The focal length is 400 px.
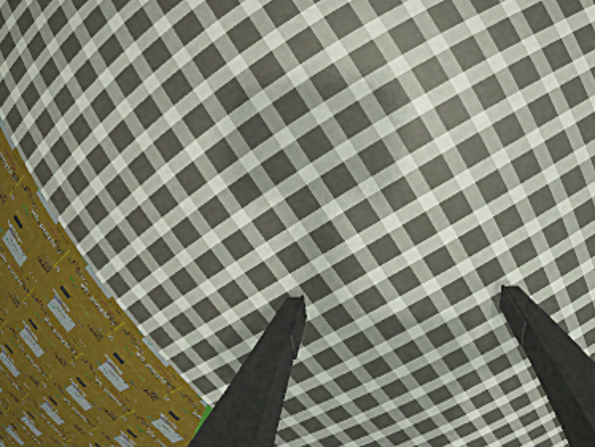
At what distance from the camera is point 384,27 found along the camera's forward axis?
13.3 centimetres

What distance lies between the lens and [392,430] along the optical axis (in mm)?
192

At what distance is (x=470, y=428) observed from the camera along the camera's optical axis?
0.611 ft

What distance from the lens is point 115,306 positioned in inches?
43.67

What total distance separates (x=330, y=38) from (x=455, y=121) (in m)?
0.06

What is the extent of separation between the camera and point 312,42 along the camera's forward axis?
0.14m

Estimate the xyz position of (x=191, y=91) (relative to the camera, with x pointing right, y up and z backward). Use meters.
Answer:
(-0.043, 0.052, -0.152)

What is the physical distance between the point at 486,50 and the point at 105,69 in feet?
0.51

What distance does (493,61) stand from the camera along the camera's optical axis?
13.0 centimetres

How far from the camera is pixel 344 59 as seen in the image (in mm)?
139

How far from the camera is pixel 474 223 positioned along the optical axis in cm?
15.1

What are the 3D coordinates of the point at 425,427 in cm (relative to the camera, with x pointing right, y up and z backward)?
(6.5, -11.0, -18.9)

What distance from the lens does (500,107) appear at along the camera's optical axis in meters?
0.14

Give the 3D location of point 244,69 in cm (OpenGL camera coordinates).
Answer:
(-2.2, 5.8, -14.6)
